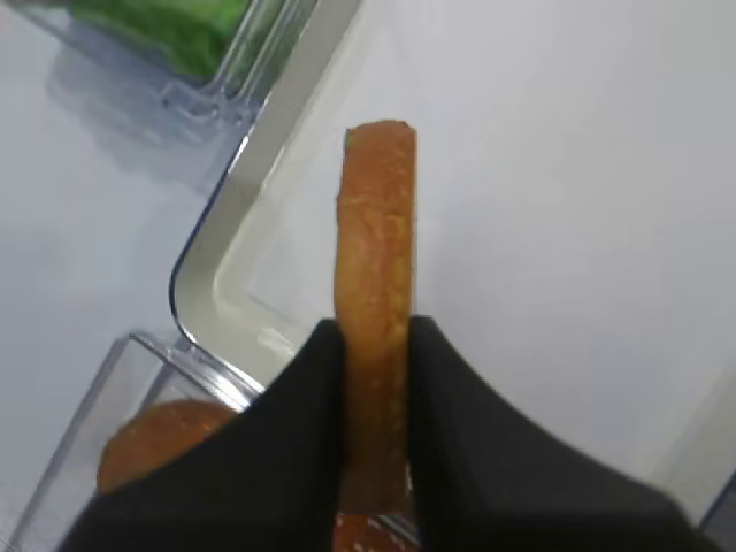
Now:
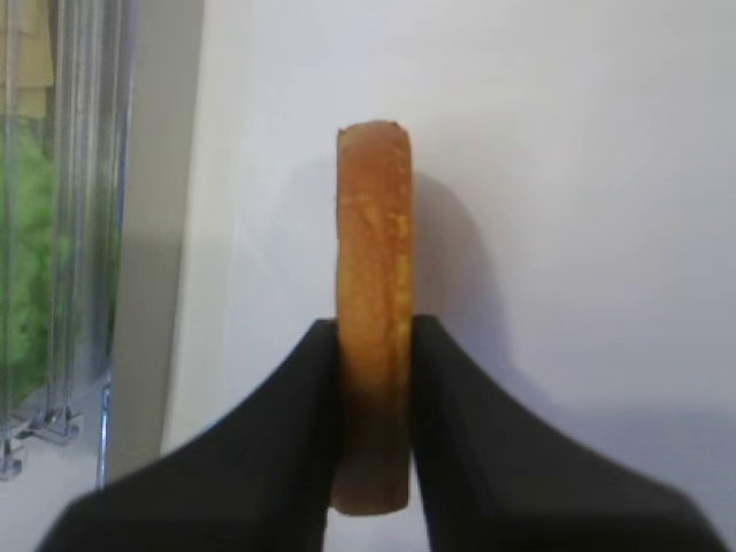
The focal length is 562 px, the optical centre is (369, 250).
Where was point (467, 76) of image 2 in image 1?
out of view
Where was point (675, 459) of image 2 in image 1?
[664, 269]
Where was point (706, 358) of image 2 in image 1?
[707, 202]
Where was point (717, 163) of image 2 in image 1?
out of view
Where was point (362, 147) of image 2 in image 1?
moved
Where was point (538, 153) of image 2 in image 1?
[646, 36]
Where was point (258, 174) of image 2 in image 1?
out of view
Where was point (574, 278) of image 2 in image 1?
[640, 128]
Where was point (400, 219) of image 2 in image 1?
moved
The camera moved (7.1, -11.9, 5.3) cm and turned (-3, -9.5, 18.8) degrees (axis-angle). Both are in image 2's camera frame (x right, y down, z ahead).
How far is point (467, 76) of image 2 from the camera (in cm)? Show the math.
Same point in image 1: out of view, so can't triangulate
Depth by eye ~ 17.4 cm
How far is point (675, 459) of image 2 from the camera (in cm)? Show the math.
Same point in image 1: (664, 269)
Lens distortion: small
Corrected for the turn = (664, 269) rotated by (3, 9.5, -18.8) degrees = (779, 117)
Parallax in y = 117 - 459 = -342 px
Pixels from centre = 117 - 250 = -133 px
Depth = (focal length * move down - pixels from centre * move ahead) / parallax = (562 * (-11.9) - (-133) * 5.3) / (-342) = (-6687.8 - (-704.9)) / (-342) = -5982.9 / (-342) = 17.5 cm
